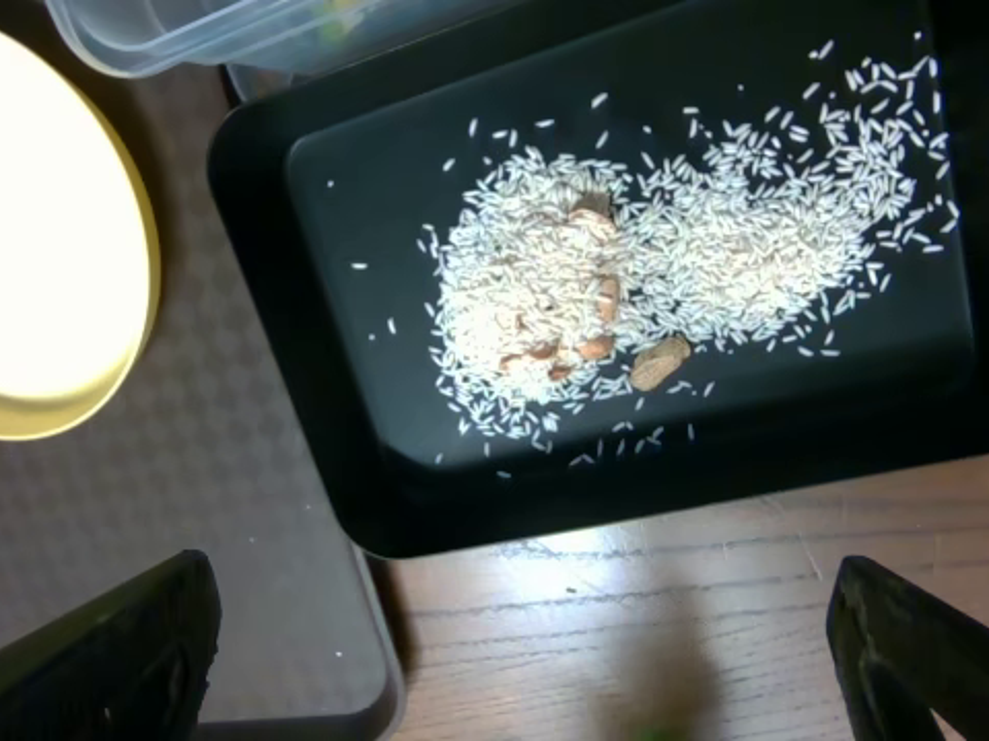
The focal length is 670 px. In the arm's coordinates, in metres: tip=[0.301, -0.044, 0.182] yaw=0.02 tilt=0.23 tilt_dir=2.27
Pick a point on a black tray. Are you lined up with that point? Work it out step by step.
Black tray: pixel (944, 383)
Going straight down, the gripper lands at: (585, 342)
Error right in the picture ≈ 0.140 m
Error up in the picture ≈ -0.013 m
Picture right, in the arm's axes = (cos(yaw), sin(yaw)) = (cos(0.02), sin(0.02)) = (1.000, 0.020)
Picture up, in the arm's axes = (-sin(yaw), cos(yaw)) = (-0.020, 1.000)
Move = error right * picture right + error up * picture up = 0.140 * (1.000, 0.020) + (-0.013) * (-0.020, 1.000) = (0.140, -0.010) m
Target = tip + move = (0.301, -0.044) + (0.140, -0.010) = (0.441, -0.054) m
Length of the move = sqrt(0.140^2 + (-0.010)^2) = 0.140 m
Lined up (within 0.02 m)? 0.140 >= 0.02, so no
